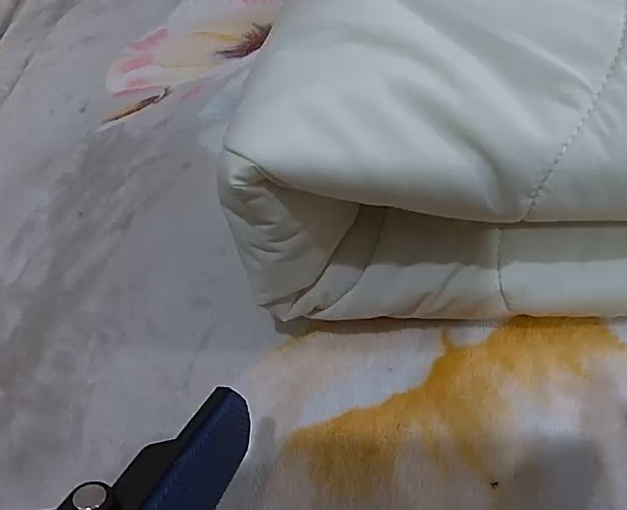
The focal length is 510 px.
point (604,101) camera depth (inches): 3.8
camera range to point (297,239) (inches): 5.5
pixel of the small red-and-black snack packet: Not in frame
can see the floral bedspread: Yes
